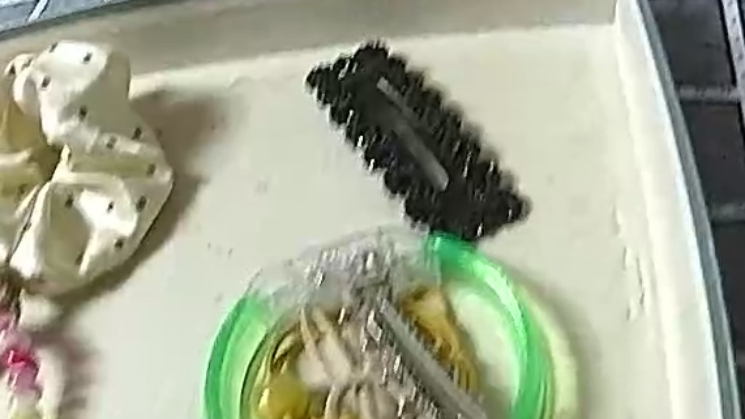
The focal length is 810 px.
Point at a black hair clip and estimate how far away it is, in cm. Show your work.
Position in the image: (414, 154)
Endpoints: (378, 176), (460, 109)
Span in pixels = √((460 − 378)² + (176 − 109)²) = 106 px
Real span ≈ 3.0 cm
Distance from the camera = focal length × real span ÷ span in pixels = 810 × 3.0 ÷ 106 = 22.9 cm
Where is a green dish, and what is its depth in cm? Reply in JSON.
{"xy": [381, 389], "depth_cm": 17.7}
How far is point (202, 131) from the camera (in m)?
0.247
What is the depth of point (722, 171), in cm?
19.8
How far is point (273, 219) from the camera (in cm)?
22.2
